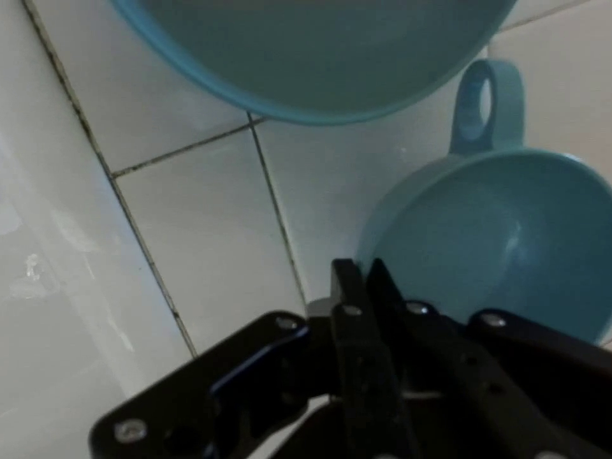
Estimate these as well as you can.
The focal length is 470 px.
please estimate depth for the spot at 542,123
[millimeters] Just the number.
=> 246
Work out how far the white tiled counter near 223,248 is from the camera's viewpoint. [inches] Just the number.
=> 7.8
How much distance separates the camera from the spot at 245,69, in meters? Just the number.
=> 0.143
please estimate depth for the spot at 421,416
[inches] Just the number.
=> 3.6
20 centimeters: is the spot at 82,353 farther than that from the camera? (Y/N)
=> Y
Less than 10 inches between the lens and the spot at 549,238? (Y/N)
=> Y
